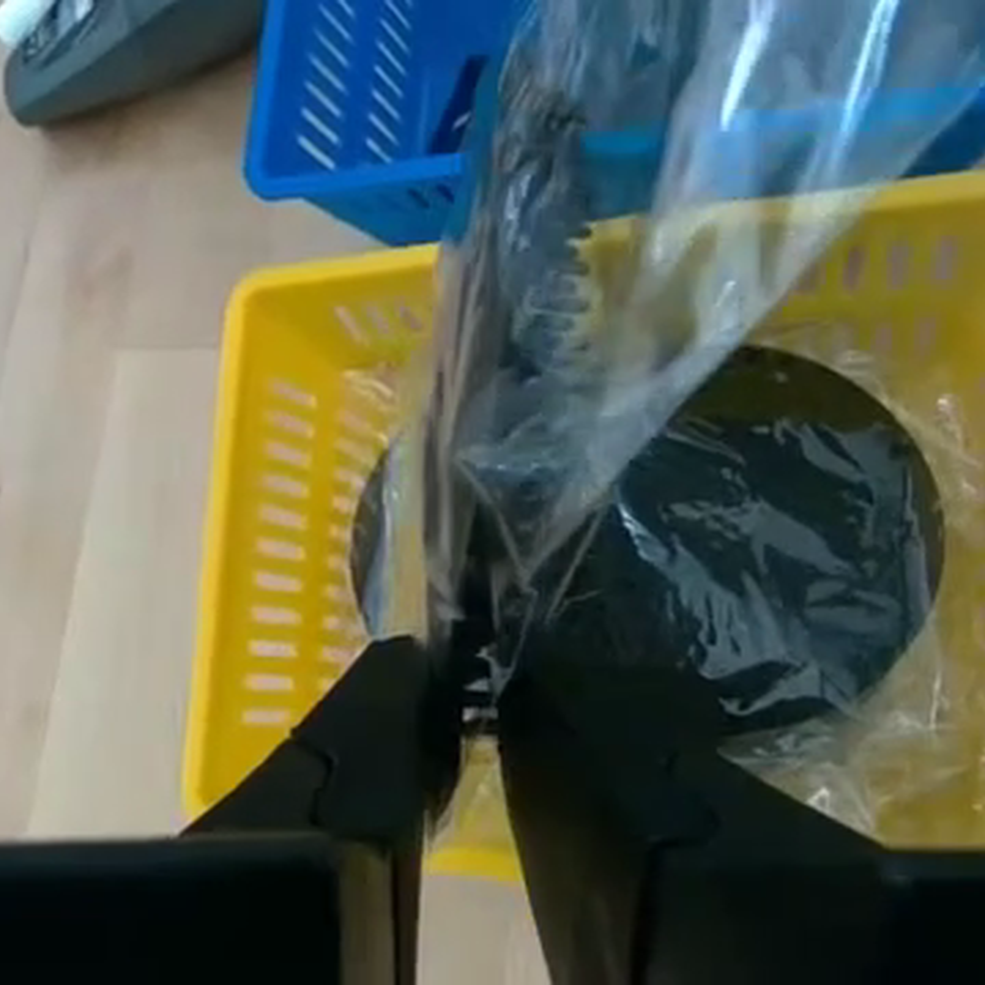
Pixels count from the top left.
The yellow tray near x=983, y=296: how far in front of the fingers, along the direction the hand points? Answer: ~5.7 centimetres.
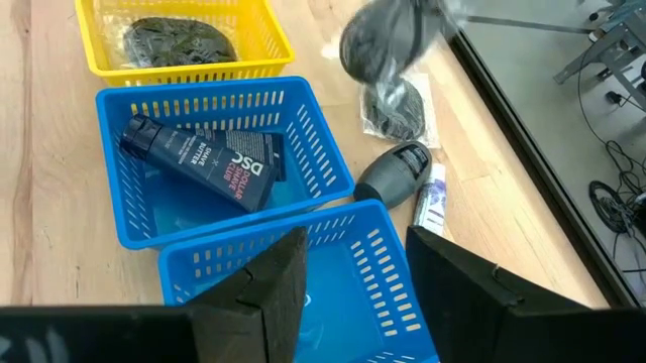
The yellow basket near x=243, y=18: how far in front of the fingers, along the direction the hand points? Answer: ~27.3 centimetres.
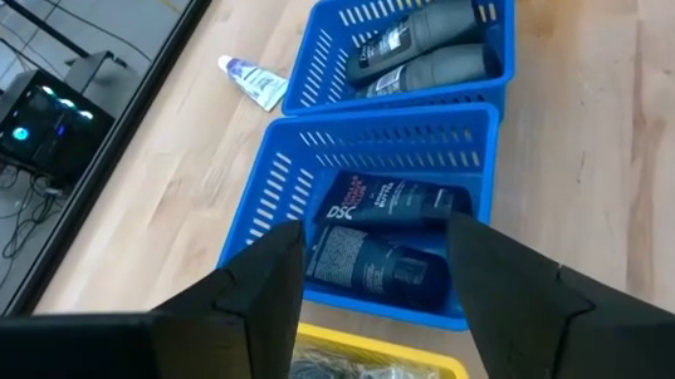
The slotted blue plastic tray near x=356, y=14: how far in front of the fingers, along the direction the hand points? Answer: ~24.6 centimetres.
